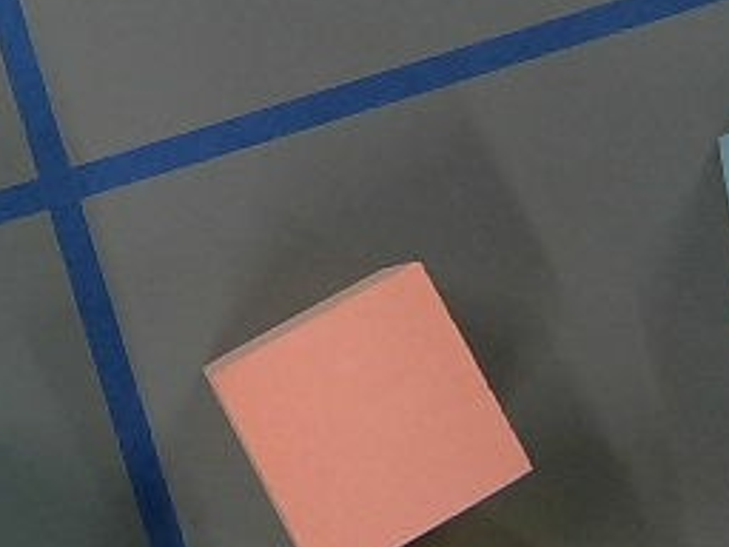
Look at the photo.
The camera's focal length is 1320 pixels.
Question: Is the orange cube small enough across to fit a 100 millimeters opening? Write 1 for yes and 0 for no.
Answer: 1

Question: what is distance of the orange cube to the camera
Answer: Roughly 336 millimeters.

